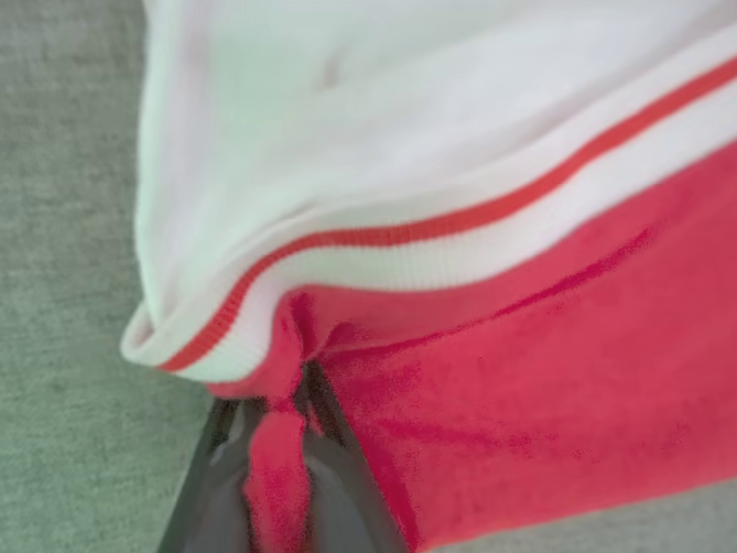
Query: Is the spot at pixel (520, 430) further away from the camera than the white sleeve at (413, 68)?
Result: yes
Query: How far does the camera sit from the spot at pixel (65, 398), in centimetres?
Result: 9.4 cm
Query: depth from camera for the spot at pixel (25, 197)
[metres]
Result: 0.084 m
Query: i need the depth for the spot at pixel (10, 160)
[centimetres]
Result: 8.2 cm
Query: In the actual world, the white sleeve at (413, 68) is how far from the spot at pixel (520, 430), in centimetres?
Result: 7.2 cm
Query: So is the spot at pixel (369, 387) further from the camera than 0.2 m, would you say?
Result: no
